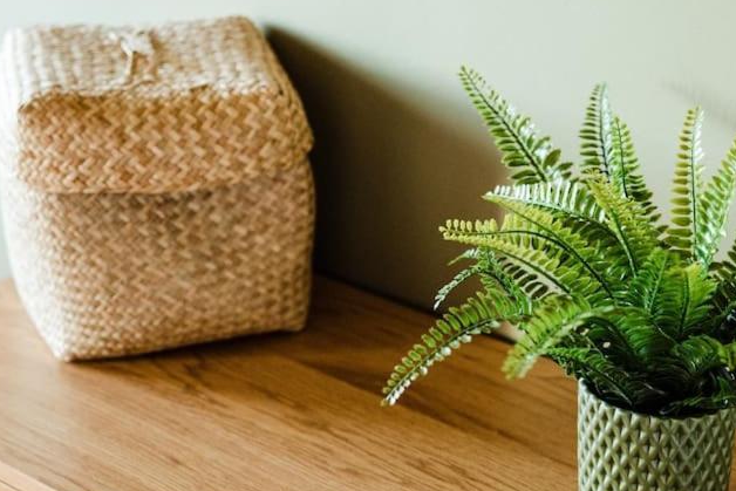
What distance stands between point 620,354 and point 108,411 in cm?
52

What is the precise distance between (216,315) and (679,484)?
54 cm

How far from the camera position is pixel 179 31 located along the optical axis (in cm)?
144

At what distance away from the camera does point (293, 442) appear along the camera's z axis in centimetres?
121

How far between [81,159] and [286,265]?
236 mm

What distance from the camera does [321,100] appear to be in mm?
1490

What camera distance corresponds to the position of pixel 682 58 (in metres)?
1.17

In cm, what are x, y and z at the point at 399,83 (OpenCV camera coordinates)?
(3, -17, 141)

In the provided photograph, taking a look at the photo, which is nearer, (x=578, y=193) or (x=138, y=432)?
(x=578, y=193)

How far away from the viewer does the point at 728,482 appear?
3.43 ft

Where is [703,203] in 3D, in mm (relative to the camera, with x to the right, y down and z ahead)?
(254, -32, 1014)

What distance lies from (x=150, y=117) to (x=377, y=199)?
304 mm

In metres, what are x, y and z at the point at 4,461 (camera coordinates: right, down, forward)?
(-0.32, 0.19, 1.20)

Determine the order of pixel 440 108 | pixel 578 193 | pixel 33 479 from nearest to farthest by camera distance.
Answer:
pixel 578 193 < pixel 33 479 < pixel 440 108

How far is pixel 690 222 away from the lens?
41.0 inches

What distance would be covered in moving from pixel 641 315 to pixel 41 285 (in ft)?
2.14

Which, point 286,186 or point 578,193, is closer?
point 578,193

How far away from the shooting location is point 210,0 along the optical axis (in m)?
1.54

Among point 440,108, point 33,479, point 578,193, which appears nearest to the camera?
point 578,193

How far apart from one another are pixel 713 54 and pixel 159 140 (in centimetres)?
51

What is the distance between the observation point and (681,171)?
1.03m

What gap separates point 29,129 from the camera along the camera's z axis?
126 cm

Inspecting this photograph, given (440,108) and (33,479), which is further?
(440,108)
